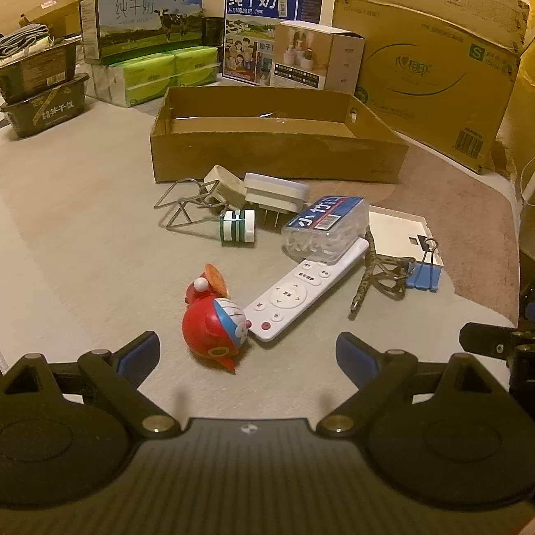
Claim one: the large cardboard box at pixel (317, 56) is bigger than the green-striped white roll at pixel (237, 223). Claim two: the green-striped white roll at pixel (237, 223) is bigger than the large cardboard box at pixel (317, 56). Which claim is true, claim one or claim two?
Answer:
claim one
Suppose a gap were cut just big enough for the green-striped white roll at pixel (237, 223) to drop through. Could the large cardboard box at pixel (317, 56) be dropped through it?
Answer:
no
